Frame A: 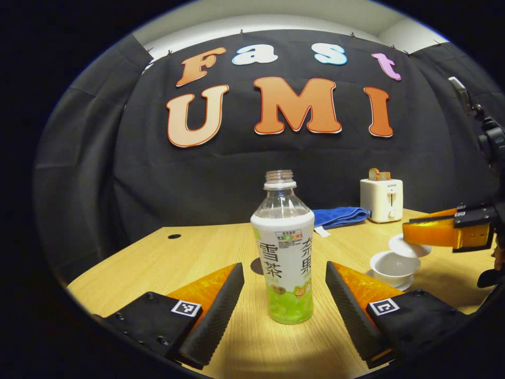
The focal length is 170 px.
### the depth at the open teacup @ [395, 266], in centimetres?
18.4 centimeters

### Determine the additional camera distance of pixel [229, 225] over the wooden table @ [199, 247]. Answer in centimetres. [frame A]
19.6 centimeters

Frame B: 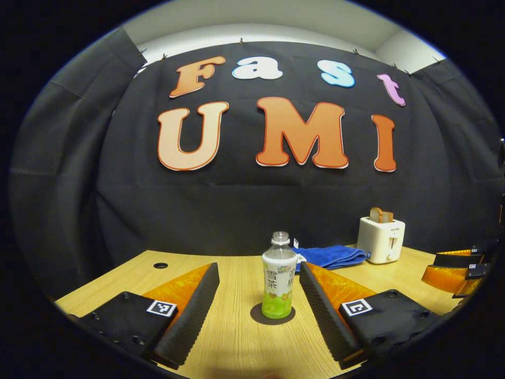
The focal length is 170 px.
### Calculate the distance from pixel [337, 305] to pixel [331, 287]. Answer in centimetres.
2.6 centimeters

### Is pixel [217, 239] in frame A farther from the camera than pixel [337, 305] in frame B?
Yep

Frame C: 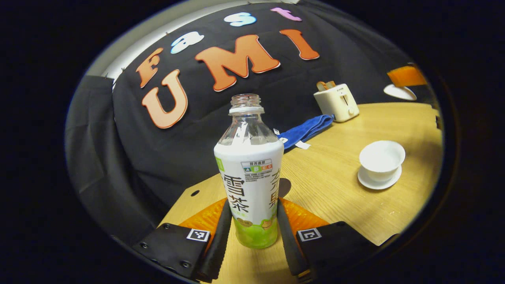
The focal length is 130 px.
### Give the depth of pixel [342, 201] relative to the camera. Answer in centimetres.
16.1 centimeters

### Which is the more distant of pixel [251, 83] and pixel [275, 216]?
Pixel [251, 83]

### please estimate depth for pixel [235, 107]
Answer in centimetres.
10.0 centimeters

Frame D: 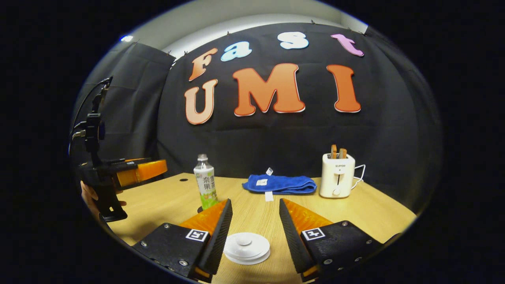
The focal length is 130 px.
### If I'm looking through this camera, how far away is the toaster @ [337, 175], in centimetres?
33.2 centimeters

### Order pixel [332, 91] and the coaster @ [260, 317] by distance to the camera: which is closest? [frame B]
The coaster @ [260, 317]

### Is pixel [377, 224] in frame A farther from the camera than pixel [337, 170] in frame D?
Yep

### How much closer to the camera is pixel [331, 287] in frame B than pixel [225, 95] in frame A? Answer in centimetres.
52.2 centimeters

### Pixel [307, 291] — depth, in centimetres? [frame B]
10.6 centimeters

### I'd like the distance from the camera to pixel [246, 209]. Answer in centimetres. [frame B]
57.8 centimeters

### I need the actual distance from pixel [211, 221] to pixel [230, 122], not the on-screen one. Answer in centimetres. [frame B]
42.1 centimeters

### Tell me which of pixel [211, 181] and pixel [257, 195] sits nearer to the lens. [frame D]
Pixel [211, 181]

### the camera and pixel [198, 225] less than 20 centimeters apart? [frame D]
Yep

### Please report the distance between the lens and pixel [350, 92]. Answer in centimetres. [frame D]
41.6 centimeters

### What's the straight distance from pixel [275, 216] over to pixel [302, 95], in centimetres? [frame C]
59.4 centimeters

